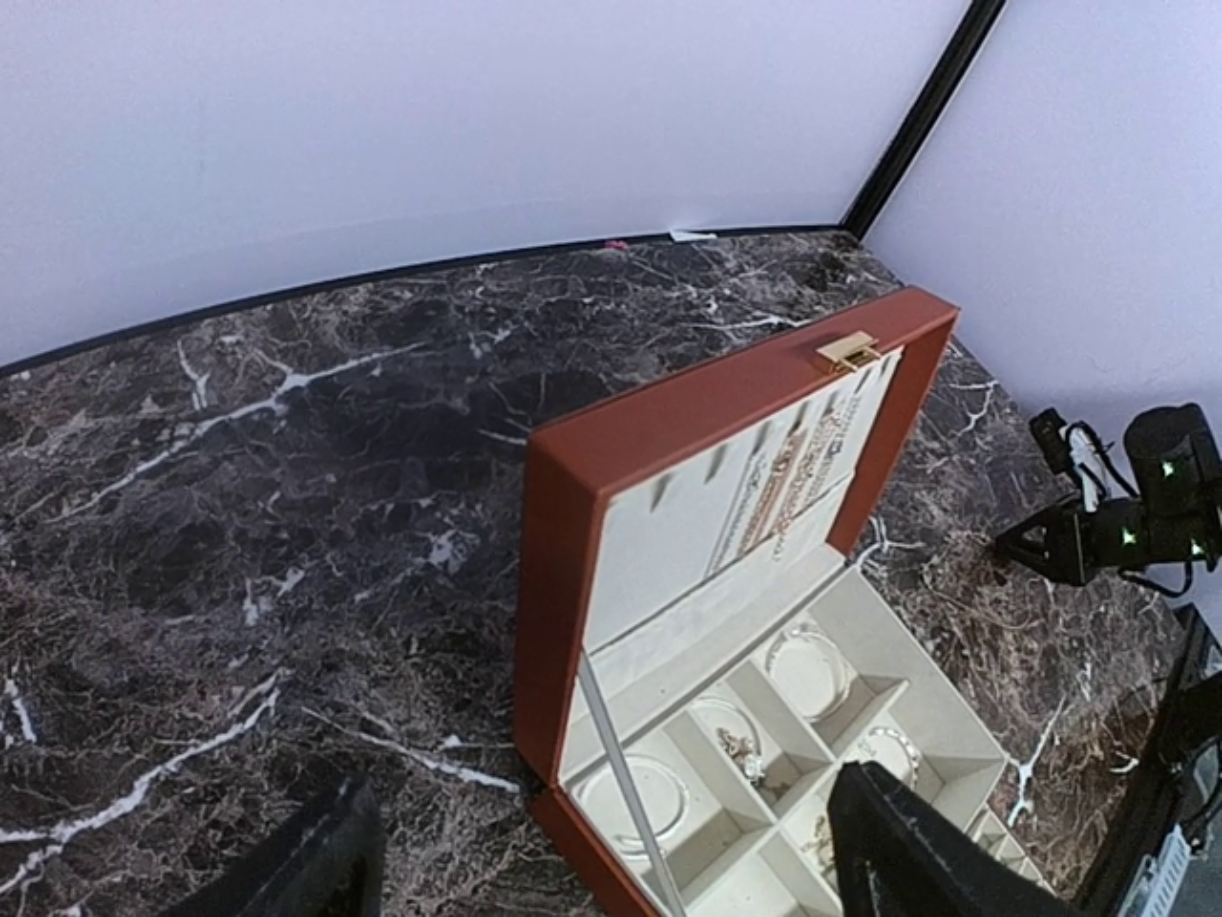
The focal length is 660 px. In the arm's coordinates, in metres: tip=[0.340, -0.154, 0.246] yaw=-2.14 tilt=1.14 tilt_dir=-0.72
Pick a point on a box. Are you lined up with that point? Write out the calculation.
Box: pixel (711, 660)
Spot straight below the gripper: (459, 879)
Error right in the picture ≈ 0.110 m
Error up in the picture ≈ 0.107 m
Picture right, in the arm's axes = (cos(yaw), sin(yaw)) = (cos(-2.14), sin(-2.14)) = (-0.539, -0.842)
Picture up, in the arm's axes = (-sin(yaw), cos(yaw)) = (0.842, -0.539)
Move = error right × picture right + error up × picture up = 0.110 × (-0.539, -0.842) + 0.107 × (0.842, -0.539) = (0.031, -0.150) m
Target = tip + move = (0.340, -0.154) + (0.031, -0.150) = (0.371, -0.304) m
Length of the move = √(0.031² + (-0.150)²) = 0.153 m
Lined up (within 0.02 m)? 0.153 ≥ 0.02, so no
